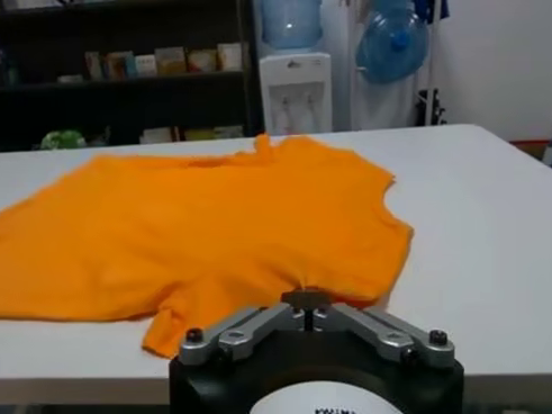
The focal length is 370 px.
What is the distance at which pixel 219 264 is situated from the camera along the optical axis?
35.7cm

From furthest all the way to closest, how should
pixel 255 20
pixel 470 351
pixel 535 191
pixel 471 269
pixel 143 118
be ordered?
pixel 143 118 > pixel 255 20 > pixel 535 191 > pixel 471 269 > pixel 470 351

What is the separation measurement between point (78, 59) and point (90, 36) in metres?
0.141

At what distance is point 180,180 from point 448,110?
5.953ft

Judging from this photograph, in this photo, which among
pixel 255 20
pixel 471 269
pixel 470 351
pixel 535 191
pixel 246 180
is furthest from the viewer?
pixel 255 20

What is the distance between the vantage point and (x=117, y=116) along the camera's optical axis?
2035mm

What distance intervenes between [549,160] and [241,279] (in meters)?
1.989

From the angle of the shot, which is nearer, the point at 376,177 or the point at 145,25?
the point at 376,177

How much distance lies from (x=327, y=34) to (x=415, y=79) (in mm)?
502

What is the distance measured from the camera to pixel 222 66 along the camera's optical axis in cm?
172.9

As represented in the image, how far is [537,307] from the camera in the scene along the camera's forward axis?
0.907ft

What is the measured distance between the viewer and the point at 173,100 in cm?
197.4

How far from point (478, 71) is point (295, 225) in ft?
6.256

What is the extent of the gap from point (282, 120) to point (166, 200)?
4.020 feet

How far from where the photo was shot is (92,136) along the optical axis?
2.034 meters

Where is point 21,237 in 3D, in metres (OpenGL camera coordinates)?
(-0.310, -0.038, -0.454)

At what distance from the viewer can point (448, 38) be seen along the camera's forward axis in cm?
180.9

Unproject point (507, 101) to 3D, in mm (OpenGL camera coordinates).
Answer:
(1229, 557, -1908)

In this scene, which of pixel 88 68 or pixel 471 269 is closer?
pixel 471 269

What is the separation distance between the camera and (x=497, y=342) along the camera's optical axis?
252mm

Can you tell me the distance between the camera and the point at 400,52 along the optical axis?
4.613 ft

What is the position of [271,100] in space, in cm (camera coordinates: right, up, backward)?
(-1.9, 46.2, -160.7)

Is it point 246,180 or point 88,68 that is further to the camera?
point 88,68
